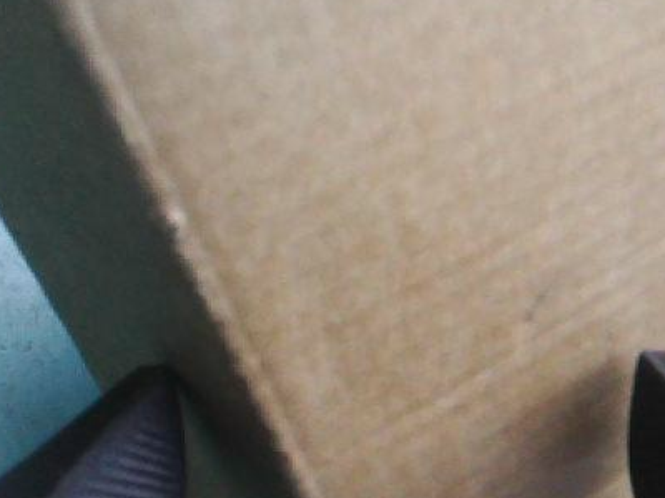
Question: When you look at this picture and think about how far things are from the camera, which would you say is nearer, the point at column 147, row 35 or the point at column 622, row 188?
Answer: the point at column 147, row 35

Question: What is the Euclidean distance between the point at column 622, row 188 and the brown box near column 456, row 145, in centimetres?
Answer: ~3.1 centimeters

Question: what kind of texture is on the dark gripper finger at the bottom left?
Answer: fine parallel ridges

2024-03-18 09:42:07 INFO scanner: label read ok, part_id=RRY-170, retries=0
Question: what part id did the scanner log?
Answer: RRY-170

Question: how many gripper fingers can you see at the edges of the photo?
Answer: there are two gripper fingers in view.

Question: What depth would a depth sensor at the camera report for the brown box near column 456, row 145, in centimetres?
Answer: ~9.9 centimeters

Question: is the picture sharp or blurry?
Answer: pretty blurry and grainy

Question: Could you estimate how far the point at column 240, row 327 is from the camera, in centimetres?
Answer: ~9.4 centimeters

